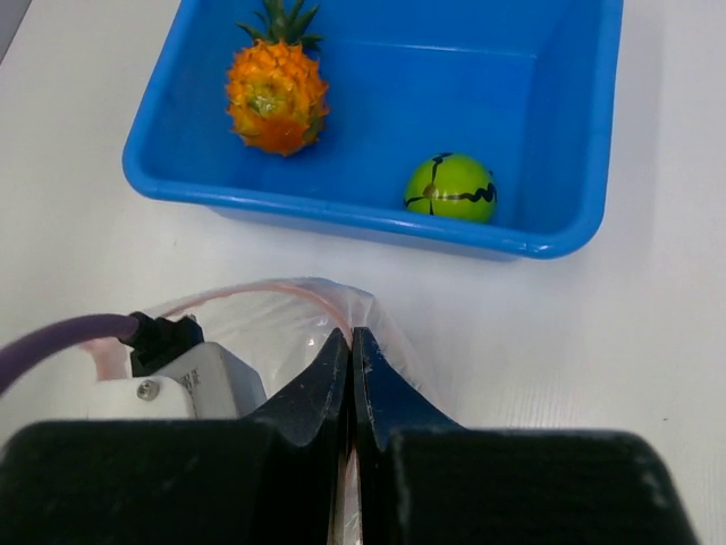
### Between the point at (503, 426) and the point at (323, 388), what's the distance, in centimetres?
34.9

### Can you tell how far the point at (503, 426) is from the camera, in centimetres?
39.6

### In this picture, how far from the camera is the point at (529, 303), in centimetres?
42.2

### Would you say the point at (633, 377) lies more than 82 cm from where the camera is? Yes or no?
no

